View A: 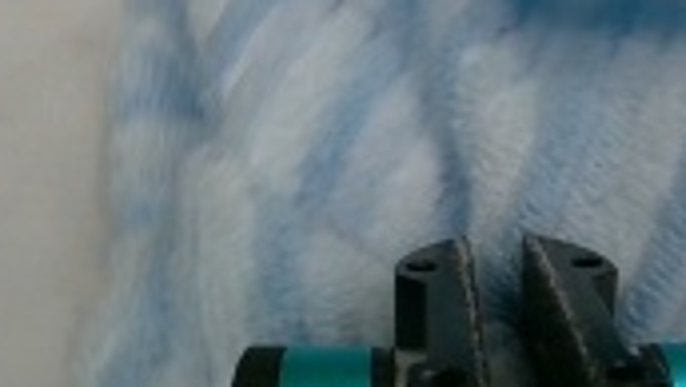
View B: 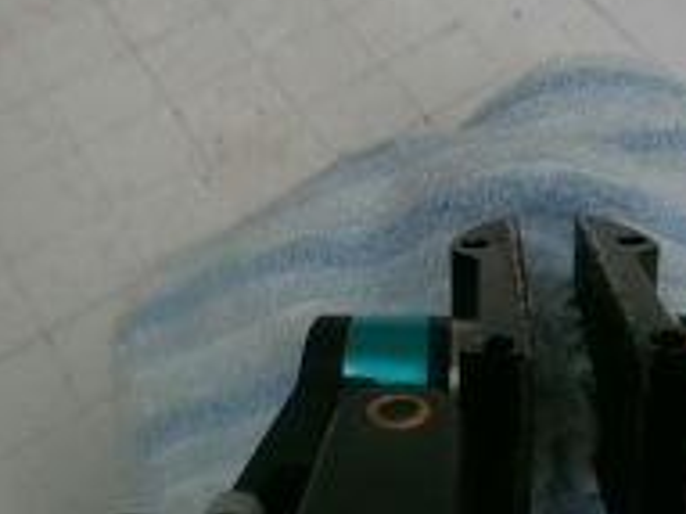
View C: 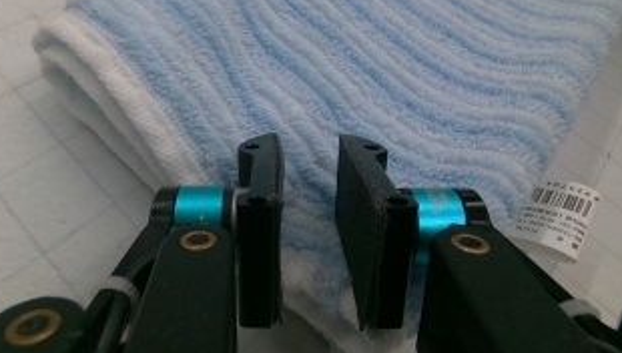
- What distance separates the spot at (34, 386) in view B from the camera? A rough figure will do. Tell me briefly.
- I'd estimate 17 cm.
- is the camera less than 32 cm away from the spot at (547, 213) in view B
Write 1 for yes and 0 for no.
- 1
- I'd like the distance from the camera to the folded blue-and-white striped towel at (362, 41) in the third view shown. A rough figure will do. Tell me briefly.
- Roughly 15 cm from the viewpoint.
